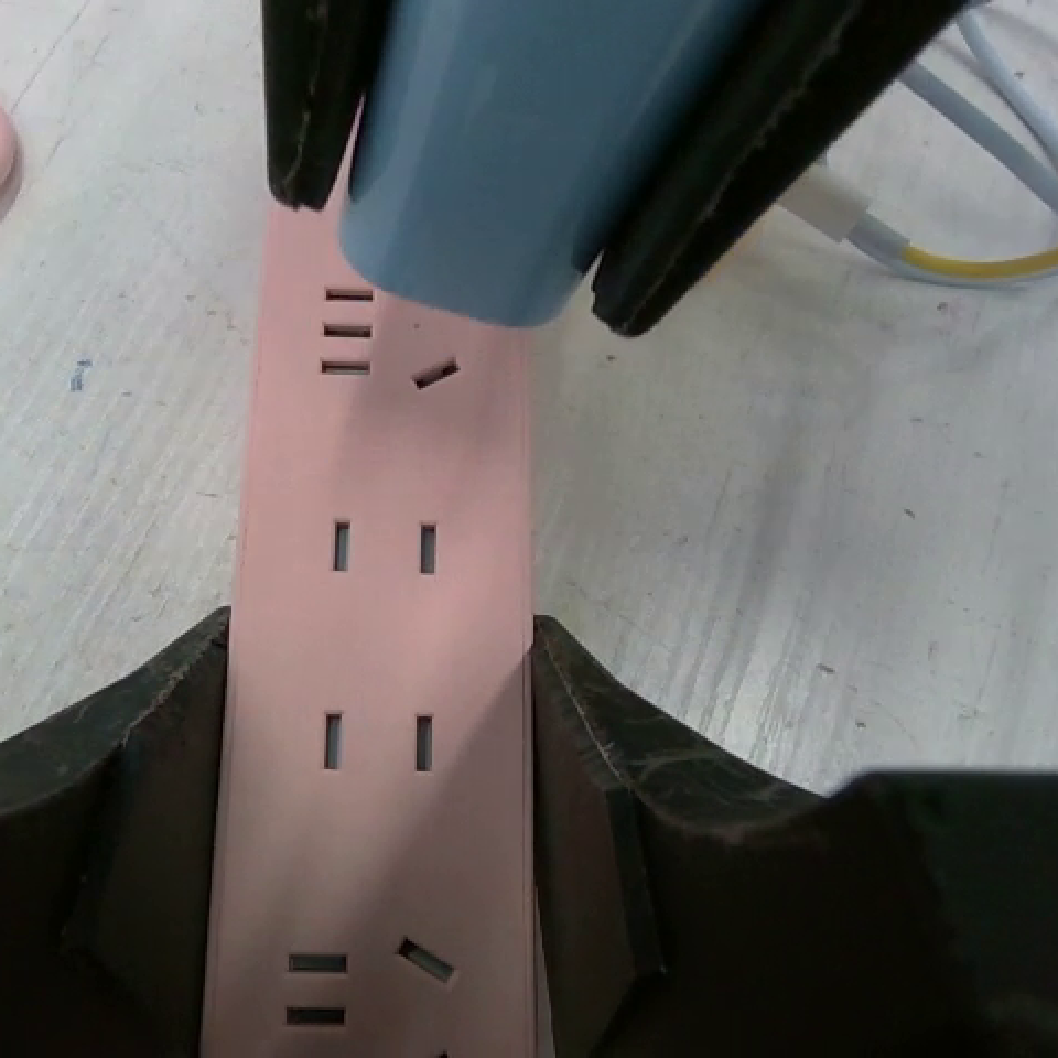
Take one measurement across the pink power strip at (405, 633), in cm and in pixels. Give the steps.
Actual size ≈ 4.3 cm
Endpoints: (232, 633), (530, 633)
Size in the image = 530 - 232 = 298 px
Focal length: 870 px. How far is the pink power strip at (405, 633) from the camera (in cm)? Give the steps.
Depth = focal length × actual size / size in the image = 870 × 4.3 / 298 = 12.6 cm
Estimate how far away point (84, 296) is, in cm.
17.1
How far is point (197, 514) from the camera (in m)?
0.159
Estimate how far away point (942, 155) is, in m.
0.181
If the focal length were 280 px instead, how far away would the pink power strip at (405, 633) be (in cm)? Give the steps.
Depth = focal length × actual size / size in the image = 280 × 4.3 / 298 = 4.0 cm
